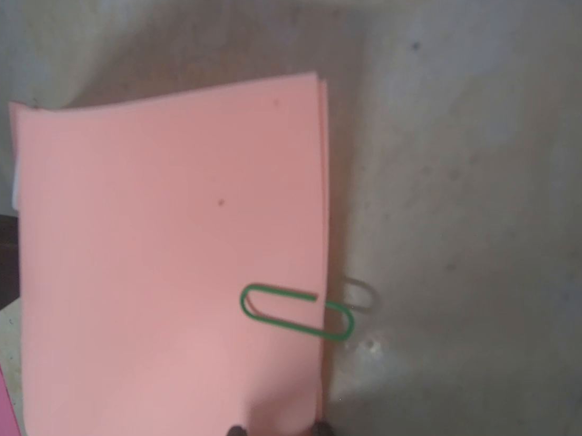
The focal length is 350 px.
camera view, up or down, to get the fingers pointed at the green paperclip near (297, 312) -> That's a move up.
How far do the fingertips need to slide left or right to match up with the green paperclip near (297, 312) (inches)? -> That's 0.1 inches to the right.
